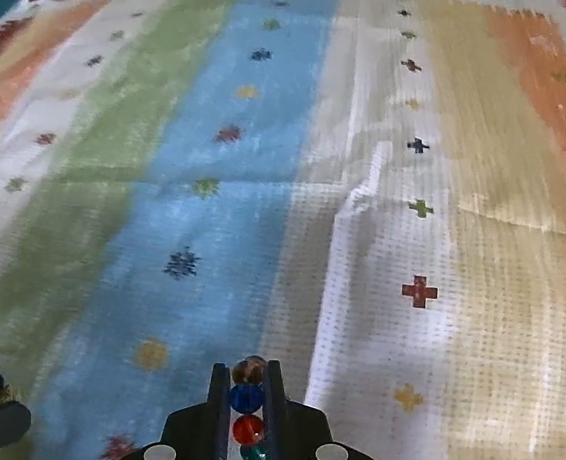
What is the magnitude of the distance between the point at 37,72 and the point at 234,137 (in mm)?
317

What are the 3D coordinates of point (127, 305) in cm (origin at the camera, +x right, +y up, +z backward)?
(-9.5, -4.5, -23.4)

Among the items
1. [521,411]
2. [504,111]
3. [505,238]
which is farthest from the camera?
[504,111]

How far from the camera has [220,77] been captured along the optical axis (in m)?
0.358

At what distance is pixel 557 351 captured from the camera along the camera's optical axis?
19.1 cm

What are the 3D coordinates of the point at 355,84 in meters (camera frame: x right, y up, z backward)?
(0.063, 0.126, -0.334)

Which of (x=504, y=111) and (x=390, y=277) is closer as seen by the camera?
(x=390, y=277)

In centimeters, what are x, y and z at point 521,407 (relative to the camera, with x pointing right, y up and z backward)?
(13.0, -9.0, -17.7)

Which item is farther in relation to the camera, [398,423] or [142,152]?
[142,152]

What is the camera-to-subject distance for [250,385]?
0.117m

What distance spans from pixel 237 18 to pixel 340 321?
37.0 cm

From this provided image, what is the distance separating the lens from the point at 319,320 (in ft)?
0.706

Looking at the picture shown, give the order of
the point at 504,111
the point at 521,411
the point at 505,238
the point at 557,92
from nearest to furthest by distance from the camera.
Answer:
the point at 521,411, the point at 505,238, the point at 504,111, the point at 557,92

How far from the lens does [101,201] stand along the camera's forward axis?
0.934ft

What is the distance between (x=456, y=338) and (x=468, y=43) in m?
0.334

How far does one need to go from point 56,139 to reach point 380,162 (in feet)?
0.937

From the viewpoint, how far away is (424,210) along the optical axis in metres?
0.250

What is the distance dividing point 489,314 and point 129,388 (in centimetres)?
20.6

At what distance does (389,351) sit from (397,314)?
0.021 meters

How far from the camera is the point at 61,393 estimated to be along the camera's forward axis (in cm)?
19.9

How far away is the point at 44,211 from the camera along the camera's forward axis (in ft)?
0.937

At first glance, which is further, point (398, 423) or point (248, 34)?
point (248, 34)

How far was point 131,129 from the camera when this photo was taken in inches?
12.92
